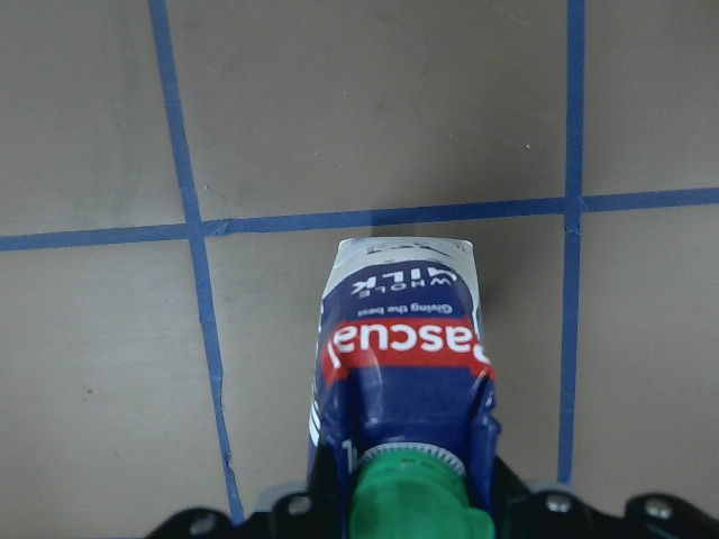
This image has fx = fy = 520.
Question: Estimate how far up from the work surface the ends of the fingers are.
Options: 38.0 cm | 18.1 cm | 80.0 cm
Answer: 18.1 cm

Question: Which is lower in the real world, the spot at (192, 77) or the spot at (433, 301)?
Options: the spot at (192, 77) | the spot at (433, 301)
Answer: the spot at (192, 77)

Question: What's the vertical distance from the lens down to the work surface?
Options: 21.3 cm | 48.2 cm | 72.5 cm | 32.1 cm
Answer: 32.1 cm

